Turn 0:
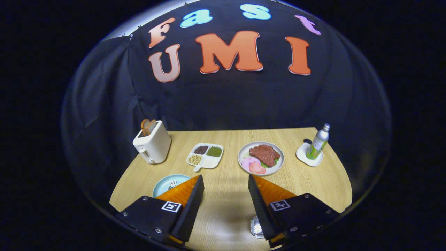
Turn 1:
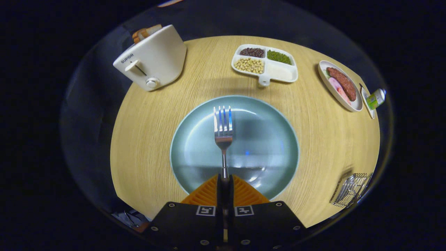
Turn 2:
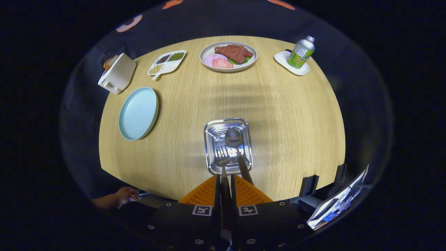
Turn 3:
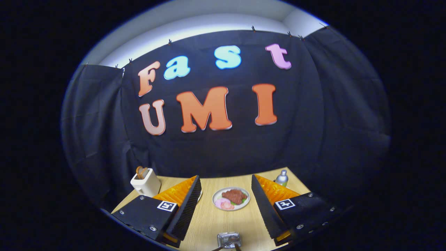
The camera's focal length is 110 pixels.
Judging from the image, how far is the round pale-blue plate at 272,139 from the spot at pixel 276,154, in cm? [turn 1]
2.9 cm
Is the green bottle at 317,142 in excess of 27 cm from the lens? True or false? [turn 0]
true
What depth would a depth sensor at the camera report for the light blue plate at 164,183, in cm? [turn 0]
36.7 cm
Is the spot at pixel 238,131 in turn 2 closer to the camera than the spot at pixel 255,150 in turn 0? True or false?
true
